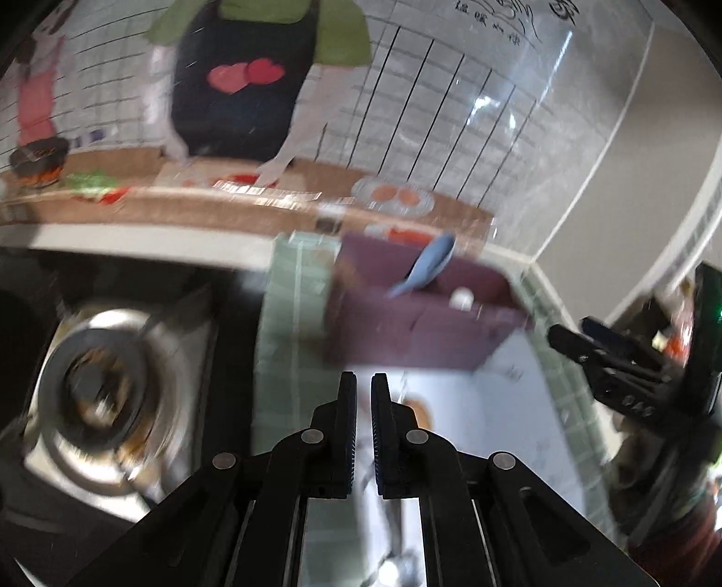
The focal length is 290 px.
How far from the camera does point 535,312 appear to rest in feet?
1.431

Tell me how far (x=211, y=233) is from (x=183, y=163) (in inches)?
4.19

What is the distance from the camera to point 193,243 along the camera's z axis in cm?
32.4

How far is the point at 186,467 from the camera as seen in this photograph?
0.503 feet

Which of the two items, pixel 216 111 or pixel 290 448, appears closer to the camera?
pixel 290 448

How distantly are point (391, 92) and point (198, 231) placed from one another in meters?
0.306

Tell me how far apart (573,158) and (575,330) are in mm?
282

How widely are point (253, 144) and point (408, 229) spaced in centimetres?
24.3

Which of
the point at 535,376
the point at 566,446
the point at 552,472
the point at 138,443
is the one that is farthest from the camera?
the point at 535,376

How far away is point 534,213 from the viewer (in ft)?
1.324

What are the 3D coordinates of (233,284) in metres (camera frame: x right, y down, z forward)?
(-0.142, -0.011, 0.294)

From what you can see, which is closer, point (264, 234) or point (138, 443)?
point (138, 443)

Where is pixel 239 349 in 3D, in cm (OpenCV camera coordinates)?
(-11.3, 5.1, 24.4)

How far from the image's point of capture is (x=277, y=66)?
22.7 centimetres

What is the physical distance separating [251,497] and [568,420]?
1.413 feet

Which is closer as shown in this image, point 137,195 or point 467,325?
point 467,325

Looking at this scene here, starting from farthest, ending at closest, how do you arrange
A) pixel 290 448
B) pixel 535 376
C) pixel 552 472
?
pixel 535 376
pixel 552 472
pixel 290 448

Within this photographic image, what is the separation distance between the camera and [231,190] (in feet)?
1.076

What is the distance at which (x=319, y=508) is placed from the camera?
171 millimetres

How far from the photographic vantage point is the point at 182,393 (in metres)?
0.193

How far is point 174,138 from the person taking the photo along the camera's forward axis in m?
0.259

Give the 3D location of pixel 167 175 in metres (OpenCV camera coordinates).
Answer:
(-0.258, -0.161, 0.291)

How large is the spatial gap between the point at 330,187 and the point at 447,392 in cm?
28.6
